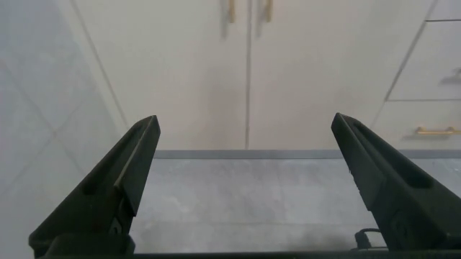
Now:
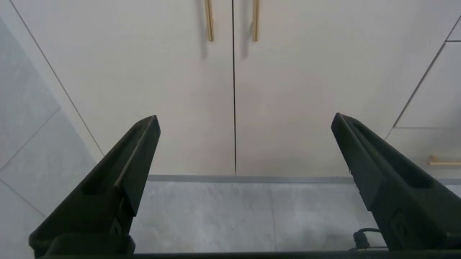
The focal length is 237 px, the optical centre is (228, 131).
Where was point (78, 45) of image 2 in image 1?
[119, 27]
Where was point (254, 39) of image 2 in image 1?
[268, 20]
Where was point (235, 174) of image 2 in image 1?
[246, 148]
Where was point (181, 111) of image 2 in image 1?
[202, 86]
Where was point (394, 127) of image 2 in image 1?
[386, 100]
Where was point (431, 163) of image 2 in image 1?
[419, 132]
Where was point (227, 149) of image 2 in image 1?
[241, 123]
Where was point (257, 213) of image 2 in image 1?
[266, 184]
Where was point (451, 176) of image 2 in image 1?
[439, 147]
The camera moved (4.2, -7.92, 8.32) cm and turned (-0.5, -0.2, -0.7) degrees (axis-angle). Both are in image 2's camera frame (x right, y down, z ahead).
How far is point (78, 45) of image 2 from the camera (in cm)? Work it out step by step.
In image 1: (119, 27)
Lens distortion: small
Corrected for the turn = (119, 27) rotated by (0.5, 0.2, 0.7) degrees = (121, 23)
Shift in x = 121 − 78 = 43 px
Pixels from centre = 121 − 228 = -107 px
Depth = (focal length × move right − pixels from centre × move ahead) / shift = (237 × 4.2 − (-107) × 8.32) / 43 = (995.4 − (-890.24)) / 43 = 1885.64 / 43 = 43.9 cm
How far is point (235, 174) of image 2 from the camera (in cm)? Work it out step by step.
In image 1: (246, 148)
Lens distortion: small
Corrected for the turn = (246, 148) rotated by (0.5, 0.2, 0.7) degrees = (247, 146)
Shift in y = 146 − 174 = -28 px
Pixels from centre = 146 − 131 = 15 px
Depth = (focal length × move down − pixels from centre × move ahead) / shift = (237 × (-7.92) − 15 × 8.32) / (-28) = (-1877.04 − 124.8) / (-28) = -2001.84 / (-28) = 71.5 cm
